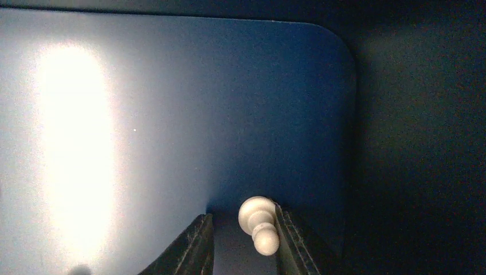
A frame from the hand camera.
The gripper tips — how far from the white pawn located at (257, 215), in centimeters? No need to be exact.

roughly 1 centimeter

